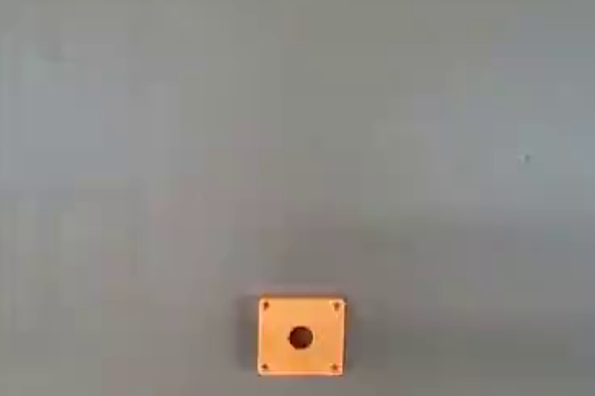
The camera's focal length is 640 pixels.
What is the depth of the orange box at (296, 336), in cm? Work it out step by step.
True size ≈ 7.9 cm
Endpoints: (258, 336), (344, 336)
Size in the image = 344 − 258 = 86 px
Depth = focal length × true size ÷ size in the image = 640 × 7.9 ÷ 86 = 58.8 cm
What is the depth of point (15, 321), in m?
0.61
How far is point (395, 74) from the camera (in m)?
0.57
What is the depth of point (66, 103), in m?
0.57
